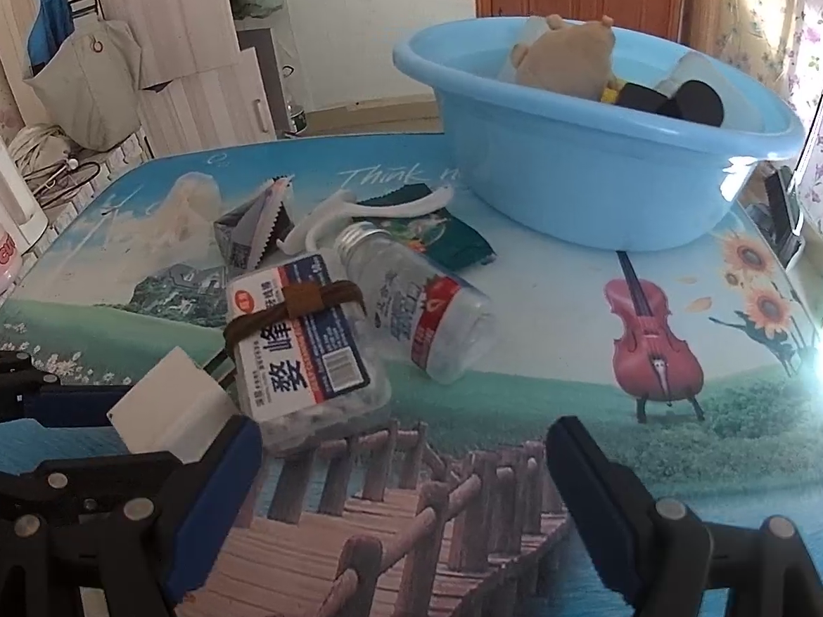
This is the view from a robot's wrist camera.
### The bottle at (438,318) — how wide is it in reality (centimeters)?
3.3 centimeters

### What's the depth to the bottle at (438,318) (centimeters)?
15.2 centimeters

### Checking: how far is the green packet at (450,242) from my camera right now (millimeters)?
218 millimeters

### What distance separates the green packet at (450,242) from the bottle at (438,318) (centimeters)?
7.6 centimeters

